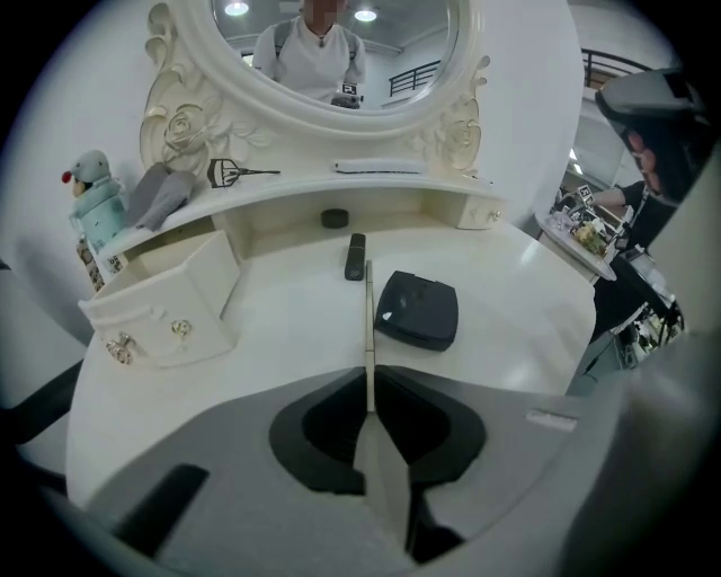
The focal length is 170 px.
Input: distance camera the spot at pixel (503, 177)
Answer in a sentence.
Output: From the viewpoint of this photo, the spot at pixel (503, 177) is 43 centimeters away.
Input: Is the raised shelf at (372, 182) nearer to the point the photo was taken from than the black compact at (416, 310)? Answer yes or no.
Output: no
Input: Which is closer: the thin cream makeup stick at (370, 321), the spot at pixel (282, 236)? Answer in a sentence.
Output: Between the thin cream makeup stick at (370, 321) and the spot at pixel (282, 236), the one that comes first in depth is the thin cream makeup stick at (370, 321).
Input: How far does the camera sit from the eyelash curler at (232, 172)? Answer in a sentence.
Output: Relative to the camera, the eyelash curler at (232, 172) sits at a depth of 16 centimeters.
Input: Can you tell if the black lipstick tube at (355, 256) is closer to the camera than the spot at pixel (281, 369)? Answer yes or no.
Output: no
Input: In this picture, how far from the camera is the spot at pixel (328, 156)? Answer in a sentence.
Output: The range from the camera to the spot at pixel (328, 156) is 23 centimeters.
